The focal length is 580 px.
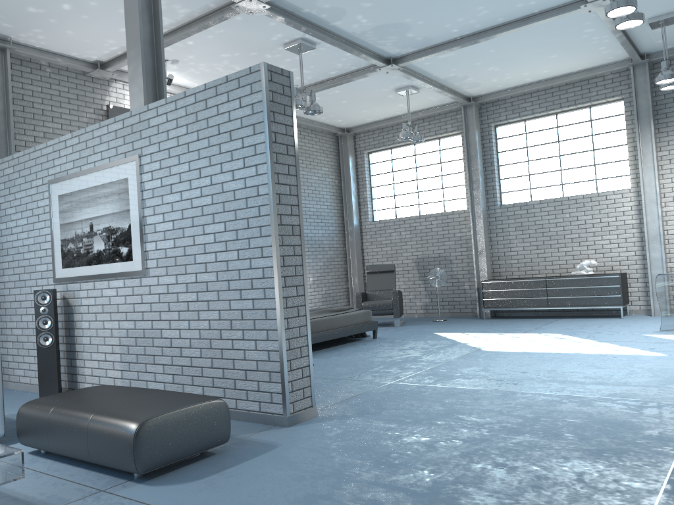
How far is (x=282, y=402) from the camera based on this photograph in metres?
3.95

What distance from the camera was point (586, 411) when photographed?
3812 millimetres

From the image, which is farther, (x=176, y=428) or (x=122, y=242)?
(x=122, y=242)

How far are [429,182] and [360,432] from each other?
27.9ft

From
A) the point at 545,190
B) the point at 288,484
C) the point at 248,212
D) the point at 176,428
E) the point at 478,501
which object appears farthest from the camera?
the point at 545,190

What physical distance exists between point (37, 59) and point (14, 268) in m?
2.74

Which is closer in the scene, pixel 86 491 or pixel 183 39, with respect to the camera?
pixel 86 491

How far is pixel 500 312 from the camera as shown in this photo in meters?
10.6

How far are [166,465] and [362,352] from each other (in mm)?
4312

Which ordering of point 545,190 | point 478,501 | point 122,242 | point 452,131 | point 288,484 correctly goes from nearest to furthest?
point 478,501, point 288,484, point 122,242, point 545,190, point 452,131

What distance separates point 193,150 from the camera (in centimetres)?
446

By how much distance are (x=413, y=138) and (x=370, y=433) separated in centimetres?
699

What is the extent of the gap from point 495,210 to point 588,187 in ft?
5.20

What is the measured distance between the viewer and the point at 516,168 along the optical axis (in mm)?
10565

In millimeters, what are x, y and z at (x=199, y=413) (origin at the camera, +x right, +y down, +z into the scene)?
(-781, 915, 3304)

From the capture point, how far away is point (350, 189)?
12146 mm

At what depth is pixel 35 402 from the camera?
3700 mm

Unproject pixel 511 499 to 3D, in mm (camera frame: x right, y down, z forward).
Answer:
(745, 1058, 2499)

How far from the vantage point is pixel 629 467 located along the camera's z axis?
2.77 meters

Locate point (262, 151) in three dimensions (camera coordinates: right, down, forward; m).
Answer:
(-0.51, -0.70, 4.03)

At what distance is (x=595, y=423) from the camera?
3.53 metres

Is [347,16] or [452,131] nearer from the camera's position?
[347,16]

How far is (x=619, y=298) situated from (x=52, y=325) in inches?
307
